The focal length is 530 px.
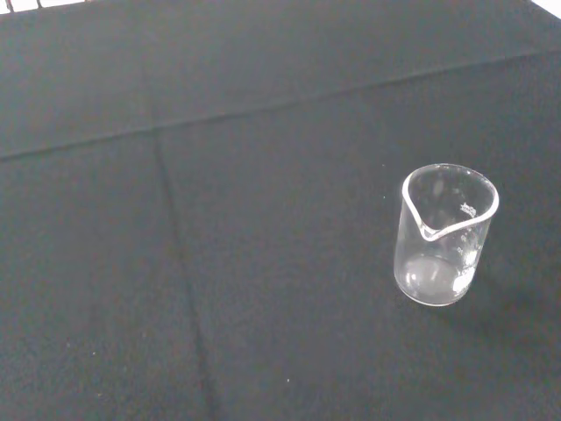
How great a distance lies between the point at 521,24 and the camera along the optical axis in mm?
647

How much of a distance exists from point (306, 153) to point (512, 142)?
183mm

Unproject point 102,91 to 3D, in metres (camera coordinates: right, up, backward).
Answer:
(-0.189, 0.125, -0.564)

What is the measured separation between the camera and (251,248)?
39.7 cm

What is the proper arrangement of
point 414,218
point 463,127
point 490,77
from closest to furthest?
point 414,218 → point 463,127 → point 490,77

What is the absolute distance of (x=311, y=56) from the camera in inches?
23.86

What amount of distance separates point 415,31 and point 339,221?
33.9 cm

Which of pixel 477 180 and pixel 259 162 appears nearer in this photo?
pixel 477 180

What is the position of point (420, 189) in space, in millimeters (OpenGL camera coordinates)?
(84, 14, -329)

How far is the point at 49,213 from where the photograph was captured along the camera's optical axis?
0.431 m

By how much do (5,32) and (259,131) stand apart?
0.395 m

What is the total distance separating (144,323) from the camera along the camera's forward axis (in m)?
0.352

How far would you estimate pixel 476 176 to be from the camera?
321mm

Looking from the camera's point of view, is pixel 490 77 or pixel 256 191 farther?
pixel 490 77

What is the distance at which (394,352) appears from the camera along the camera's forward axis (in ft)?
1.084

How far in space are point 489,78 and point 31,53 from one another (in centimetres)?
51.4

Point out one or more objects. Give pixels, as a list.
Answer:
- beaker [445,233]

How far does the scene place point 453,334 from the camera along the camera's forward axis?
0.339 metres
